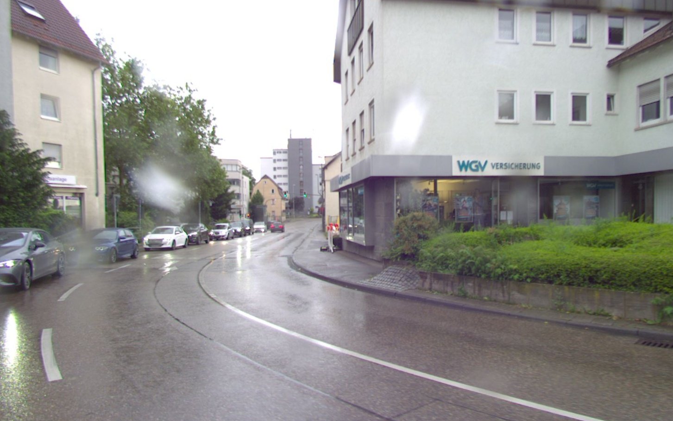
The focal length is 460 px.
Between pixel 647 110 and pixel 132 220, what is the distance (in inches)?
1202

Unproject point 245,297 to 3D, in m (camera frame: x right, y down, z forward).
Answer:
(-2.00, 1.87, 10.24)

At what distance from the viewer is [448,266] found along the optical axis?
10.6 metres

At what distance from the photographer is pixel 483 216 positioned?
16.6 metres

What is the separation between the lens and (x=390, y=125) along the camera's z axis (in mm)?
15761

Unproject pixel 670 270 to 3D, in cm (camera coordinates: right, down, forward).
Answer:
(501, 87, 677)

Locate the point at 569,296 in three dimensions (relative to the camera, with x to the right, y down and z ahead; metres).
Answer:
(4.02, 1.44, 7.83)

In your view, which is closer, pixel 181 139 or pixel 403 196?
pixel 403 196

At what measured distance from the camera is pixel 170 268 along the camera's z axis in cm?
1705

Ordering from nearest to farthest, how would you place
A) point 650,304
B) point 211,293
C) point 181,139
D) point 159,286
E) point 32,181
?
1. point 650,304
2. point 211,293
3. point 159,286
4. point 32,181
5. point 181,139

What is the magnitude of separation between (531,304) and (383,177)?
296 inches

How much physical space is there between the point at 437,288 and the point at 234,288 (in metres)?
5.16

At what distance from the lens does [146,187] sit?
37.2 m

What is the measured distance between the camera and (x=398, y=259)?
1195 cm

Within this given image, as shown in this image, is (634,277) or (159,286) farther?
(159,286)

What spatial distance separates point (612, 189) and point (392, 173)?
890 cm

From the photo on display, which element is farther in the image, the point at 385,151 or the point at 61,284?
the point at 385,151

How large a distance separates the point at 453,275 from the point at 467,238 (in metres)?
1.40

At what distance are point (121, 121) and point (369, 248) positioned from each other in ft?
78.4

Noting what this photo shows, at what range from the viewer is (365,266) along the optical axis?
50.0ft

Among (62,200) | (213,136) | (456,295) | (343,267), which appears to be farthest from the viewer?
(213,136)

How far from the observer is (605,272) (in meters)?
7.52

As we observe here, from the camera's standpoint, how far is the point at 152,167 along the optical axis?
124 feet
